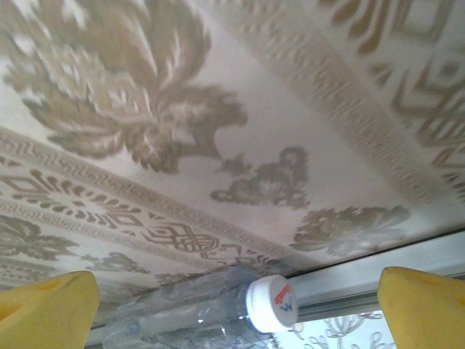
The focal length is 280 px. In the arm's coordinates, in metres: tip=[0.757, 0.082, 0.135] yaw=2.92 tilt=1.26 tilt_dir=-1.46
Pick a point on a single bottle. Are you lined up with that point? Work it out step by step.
Single bottle: at (182, 309)
Where the gripper would land, going straight down: (377, 325)
Gap right in the picture ≈ -0.128 m
Gap up in the picture ≈ 0.027 m
Picture right, in the arm's axes = (cos(yaw), sin(yaw)) = (cos(2.92), sin(2.92)) = (-0.976, 0.220)
Picture up, in the arm's axes = (-sin(yaw), cos(yaw)) = (-0.220, -0.976)
Move = gap right * picture right + gap up * picture up = -0.128 * (-0.976, 0.220) + 0.027 * (-0.220, -0.976) = (0.119, -0.055) m
New position = tip + move = (0.757, 0.082) + (0.119, -0.055) = (0.876, 0.027) m
Length of the move = sqrt(0.119^2 + (-0.055)^2) = 0.131 m
Lined up (within 0.02 m)? 0.131 >= 0.02, so no
